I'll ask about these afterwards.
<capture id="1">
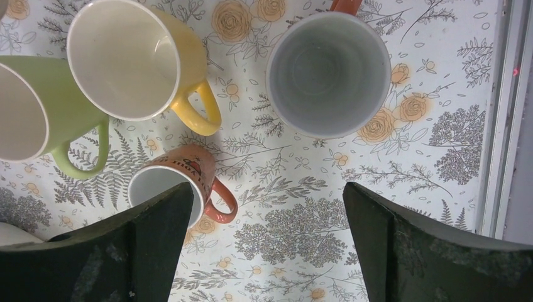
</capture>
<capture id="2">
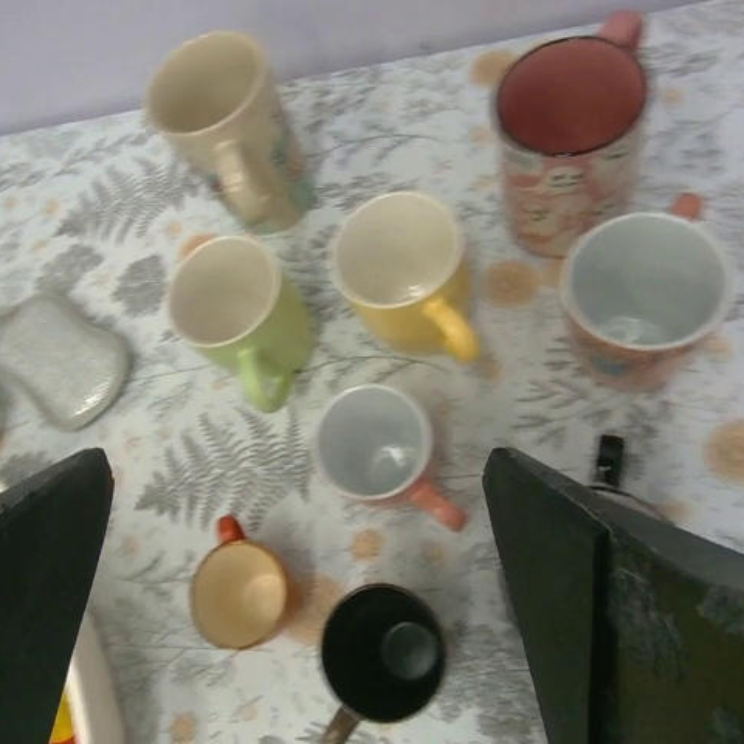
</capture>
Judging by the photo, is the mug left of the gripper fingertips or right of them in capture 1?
Left
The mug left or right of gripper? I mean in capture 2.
Right
